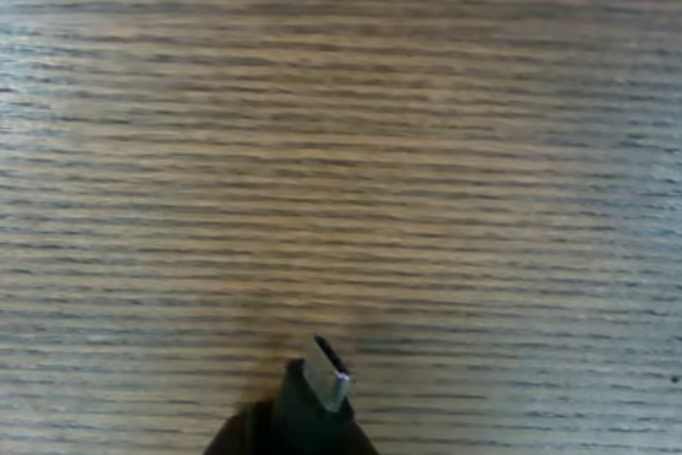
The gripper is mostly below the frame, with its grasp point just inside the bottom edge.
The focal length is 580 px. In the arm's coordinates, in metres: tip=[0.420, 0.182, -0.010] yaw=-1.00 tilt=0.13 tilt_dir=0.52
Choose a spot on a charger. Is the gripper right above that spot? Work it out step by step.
Charger: at (326, 383)
Going straight down, the gripper lands at: (292, 443)
Error right in the image ≈ 0.004 m
Error up in the image ≈ 0.014 m
Image right, in the arm's axes = (cos(yaw), sin(yaw)) = (cos(-1.00), sin(-1.00)) = (0.540, -0.841)
Image up, in the arm's axes = (-sin(yaw), cos(yaw)) = (0.841, 0.540)
Move = error right × image right + error up × image up = 0.004 × (0.540, -0.841) + 0.014 × (0.841, 0.540) = (0.014, 0.004) m
Target = tip + move = (0.420, 0.182) + (0.014, 0.004) = (0.434, 0.186) m
Length of the move = √(0.014² + 0.004²) = 0.015 m
Lined up (within 0.02 m)? 0.015 < 0.02, so yes
